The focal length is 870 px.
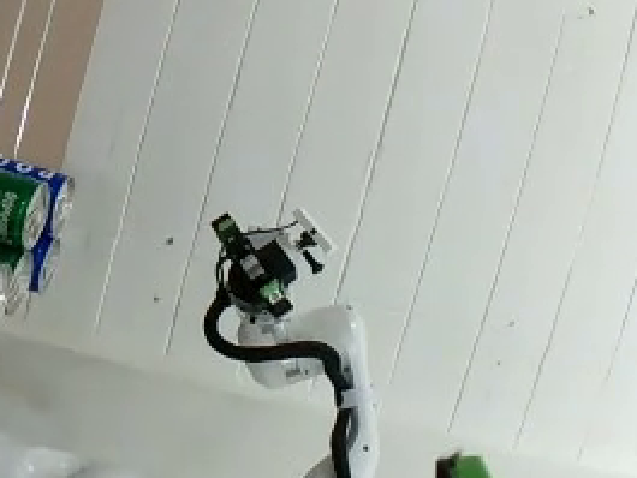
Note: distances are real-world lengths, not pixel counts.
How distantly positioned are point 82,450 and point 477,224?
1.21 meters

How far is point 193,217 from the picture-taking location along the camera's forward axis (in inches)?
86.31

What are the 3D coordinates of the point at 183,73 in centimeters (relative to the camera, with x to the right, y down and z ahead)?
(-33.6, -41.9, 215.1)

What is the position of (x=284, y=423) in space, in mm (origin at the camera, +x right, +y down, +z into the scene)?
(-84, 488, 2263)

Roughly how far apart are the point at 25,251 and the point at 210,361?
163.6cm

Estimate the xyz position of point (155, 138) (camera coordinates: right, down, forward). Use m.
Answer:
(-0.411, -0.256, 2.162)

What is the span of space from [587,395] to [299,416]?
80.3 cm

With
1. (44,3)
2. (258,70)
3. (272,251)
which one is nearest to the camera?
(44,3)

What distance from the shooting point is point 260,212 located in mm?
2206

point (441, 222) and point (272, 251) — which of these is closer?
point (272, 251)

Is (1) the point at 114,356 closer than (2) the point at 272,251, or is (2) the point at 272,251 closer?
(2) the point at 272,251

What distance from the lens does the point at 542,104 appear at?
2.24 metres

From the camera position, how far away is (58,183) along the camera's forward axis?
69.1 centimetres

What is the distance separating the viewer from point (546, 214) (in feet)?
7.44

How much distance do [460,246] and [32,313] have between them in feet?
3.72

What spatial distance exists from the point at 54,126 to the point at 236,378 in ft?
4.12

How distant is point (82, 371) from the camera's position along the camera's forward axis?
7.255 ft

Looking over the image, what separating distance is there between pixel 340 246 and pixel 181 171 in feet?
1.47

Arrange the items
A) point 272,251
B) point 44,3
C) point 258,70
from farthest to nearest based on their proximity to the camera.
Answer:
point 258,70
point 272,251
point 44,3

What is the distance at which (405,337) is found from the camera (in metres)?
2.27

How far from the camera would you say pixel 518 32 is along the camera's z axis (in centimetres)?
221.8

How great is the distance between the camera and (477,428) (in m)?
2.30

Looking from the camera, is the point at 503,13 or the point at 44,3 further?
the point at 503,13
